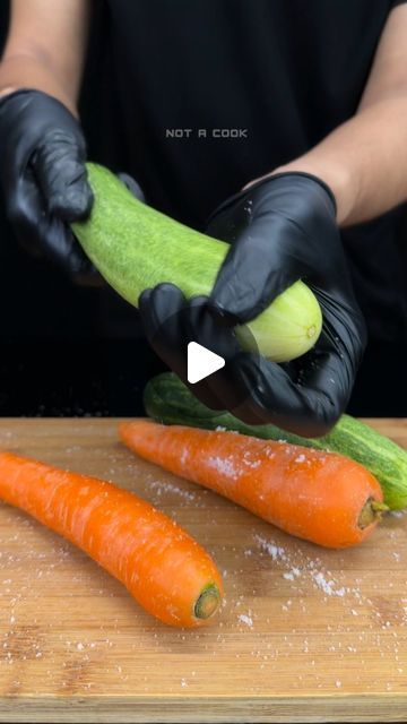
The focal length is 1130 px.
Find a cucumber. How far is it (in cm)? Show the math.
Location: (183, 264)
Endpoints: (91, 214), (314, 343)
Size in the image = √((314 - 91)² + (343 - 214)²) = 258 px
Actual size ≈ 16.2 cm
Depth = focal length × actual size / size in the image = 1130 × 16.2 / 258 = 71.0 cm
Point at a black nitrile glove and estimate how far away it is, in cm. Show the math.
Location: (249, 284)
Endpoints: (271, 422), (276, 175)
Size in the image = √((276 - 271)² + (422 - 175)²) = 247 px
Actual size ≈ 15.1 cm
Depth = focal length × actual size / size in the image = 1130 × 15.1 / 247 = 69.1 cm
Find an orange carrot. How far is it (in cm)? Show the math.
Location: (270, 479)
Endpoints: (119, 429), (379, 517)
Size in the image = √((379 - 119)² + (517 - 429)²) = 274 px
Actual size ≈ 18.9 cm
Depth = focal length × actual size / size in the image = 1130 × 18.9 / 274 = 77.9 cm
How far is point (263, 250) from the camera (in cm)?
67.2
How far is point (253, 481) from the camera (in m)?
0.786
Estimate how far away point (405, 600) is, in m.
0.714
